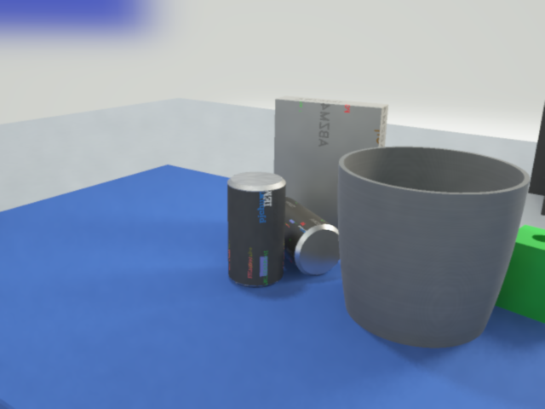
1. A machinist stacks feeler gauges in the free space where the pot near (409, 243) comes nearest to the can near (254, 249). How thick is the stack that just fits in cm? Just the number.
6
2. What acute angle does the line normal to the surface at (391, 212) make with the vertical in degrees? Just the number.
88
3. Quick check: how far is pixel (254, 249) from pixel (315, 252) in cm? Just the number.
8
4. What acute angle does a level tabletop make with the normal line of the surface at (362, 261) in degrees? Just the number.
6
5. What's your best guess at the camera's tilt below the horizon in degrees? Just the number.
19
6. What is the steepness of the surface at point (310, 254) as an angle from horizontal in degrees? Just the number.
90
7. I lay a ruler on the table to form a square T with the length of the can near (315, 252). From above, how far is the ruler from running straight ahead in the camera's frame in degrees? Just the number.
66
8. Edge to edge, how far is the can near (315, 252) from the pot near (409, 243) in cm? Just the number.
3
